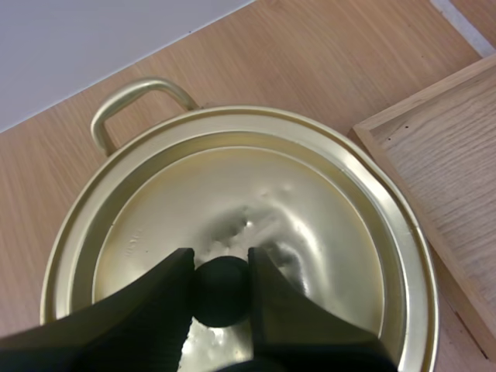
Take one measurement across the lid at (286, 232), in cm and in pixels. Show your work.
True size ≈ 15.8 cm
Opposite edges: (74, 204), (427, 251)
Size in pixels = sqrt((427 - 74)^2 + (251 - 204)^2) = 356 px
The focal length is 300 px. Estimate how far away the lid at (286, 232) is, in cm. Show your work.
Depth = focal length * true size / size in pixels = 300 * 15.8 / 356 = 13.3 cm
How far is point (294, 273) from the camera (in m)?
0.136
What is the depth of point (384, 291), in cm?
13.0
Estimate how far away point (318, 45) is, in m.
0.243
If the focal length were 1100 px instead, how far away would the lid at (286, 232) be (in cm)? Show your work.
Depth = focal length * true size / size in pixels = 1100 * 15.8 / 356 = 48.8 cm
